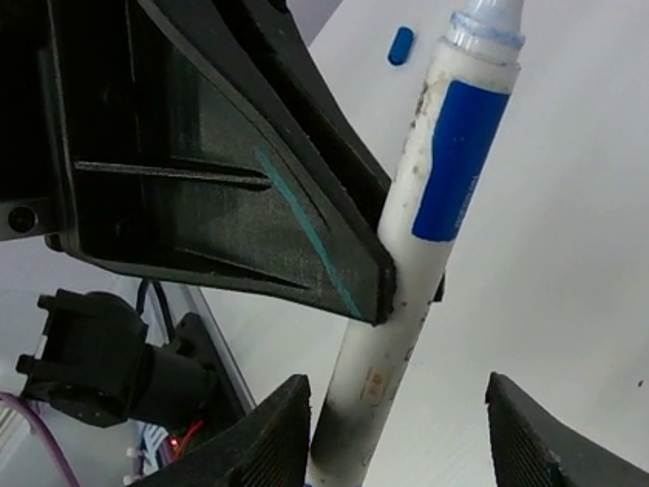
For the next grasp on the blue label seen at (473, 112), shift left or shift right? Tell me briefly.

That's right.

I need the approach-axis distance from the fingertips to the blue label seen at (473, 112). Tell me briefly.

The blue label seen at (473, 112): 0.3 inches.

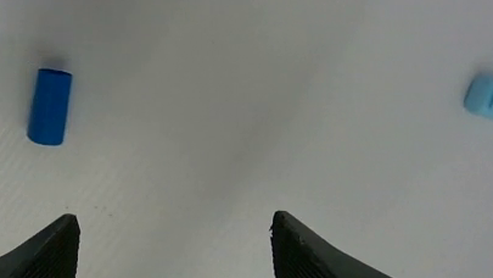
For the next grasp on the dark blue cap, shift left or shift right? Tell me briefly.

That's left.

I need the approach-axis distance from the fingertips to the dark blue cap. Tell me briefly.

The dark blue cap: 2.8 inches.

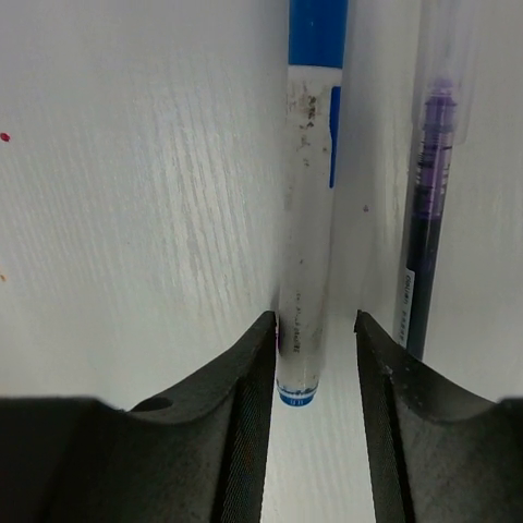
I need the approach-axis distance from the fingertips to the blue pen seen at (316, 21). Tell me briefly.

The blue pen seen at (316, 21): 1.3 inches.

